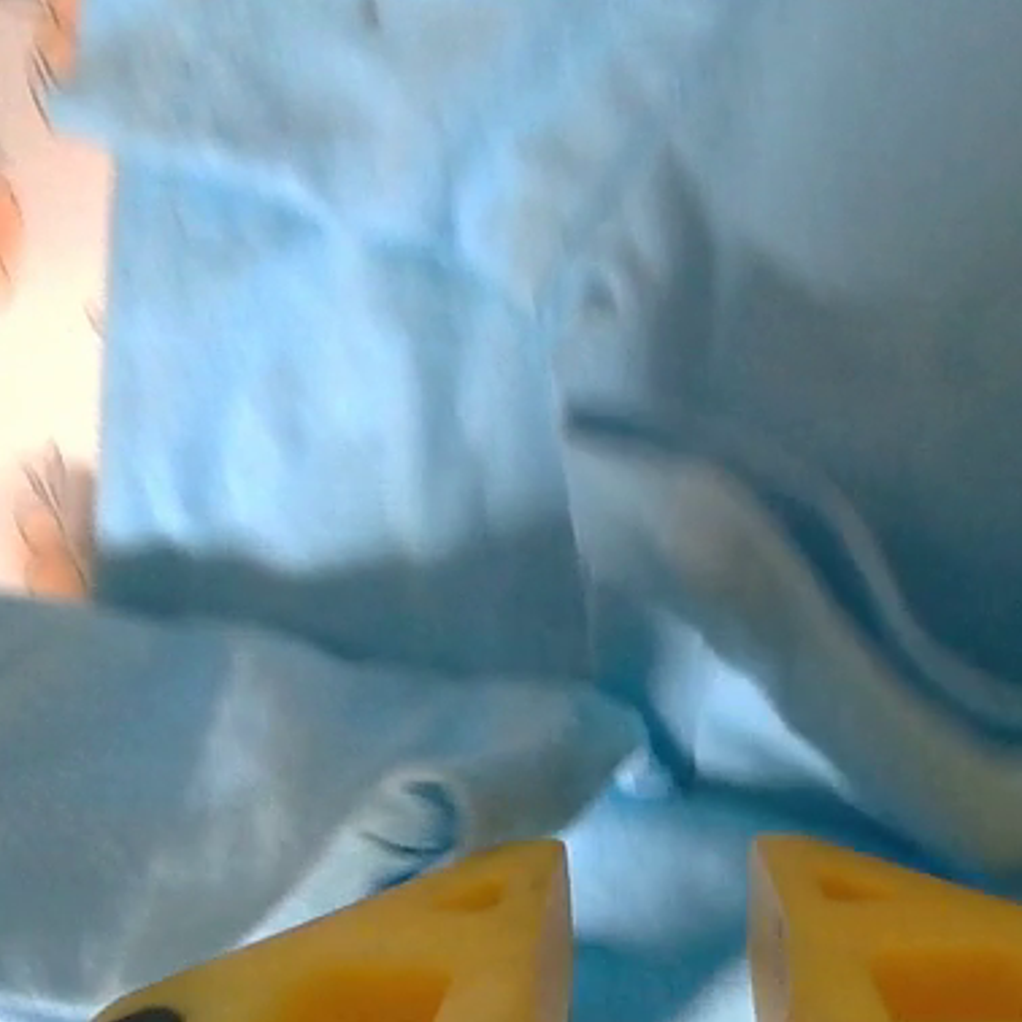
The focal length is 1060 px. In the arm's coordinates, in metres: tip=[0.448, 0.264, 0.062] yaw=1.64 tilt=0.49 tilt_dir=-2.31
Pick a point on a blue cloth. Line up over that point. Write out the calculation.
Blue cloth: at (858, 320)
Where the gripper would land: (745, 768)
Error right in the image: about 0.012 m
Error up in the image: about 0.050 m
Image right, in the arm's axes = (cos(yaw), sin(yaw)) = (cos(1.64), sin(1.64)) = (-0.069, 0.998)
Image up, in the arm's axes = (-sin(yaw), cos(yaw)) = (-0.998, -0.069)
Move = error right * image right + error up * image up = 0.012 * (-0.069, 0.998) + 0.050 * (-0.998, -0.069) = (-0.051, 0.009) m
Target = tip + move = (0.448, 0.264) + (-0.051, 0.009) = (0.397, 0.273) m
Distance to move = sqrt((-0.051)^2 + 0.009^2) = 0.052 m
Lined up before moving (within 0.02 m)? 0.052 >= 0.02, so no
